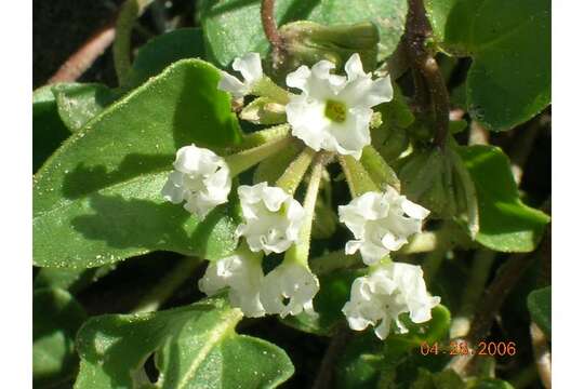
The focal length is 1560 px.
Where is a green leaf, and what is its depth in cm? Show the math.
Pixel: (134, 174)
Edge pixels: (48, 265), (219, 75)
Apparent span = sqrt((219 - 48)^2 + (265 - 75)^2) = 256 px
Real span ≈ 2.5 cm
Distance = focal length * real span / apparent span = 1560 * 2.5 / 256 = 15.2 cm
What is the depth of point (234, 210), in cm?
15.4
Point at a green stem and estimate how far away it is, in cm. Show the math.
Pixel: (309, 214)
Edge pixels: (297, 263), (322, 152)
Apparent span = sqrt((322 - 297)^2 + (263 - 152)^2) = 114 px
Real span ≈ 1.0 cm
Distance = focal length * real span / apparent span = 1560 * 1.0 / 114 = 13.7 cm
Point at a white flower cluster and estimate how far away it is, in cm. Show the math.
Pixel: (286, 217)
Edge pixels: (249, 55), (359, 330)
Apparent span = sqrt((359 - 249)^2 + (330 - 55)^2) = 296 px
Real span ≈ 2.7 cm
Distance = focal length * real span / apparent span = 1560 * 2.7 / 296 = 14.2 cm
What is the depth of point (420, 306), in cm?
14.3
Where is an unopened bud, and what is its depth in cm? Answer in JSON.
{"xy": [328, 43], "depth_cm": 15.9}
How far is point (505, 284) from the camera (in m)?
0.178
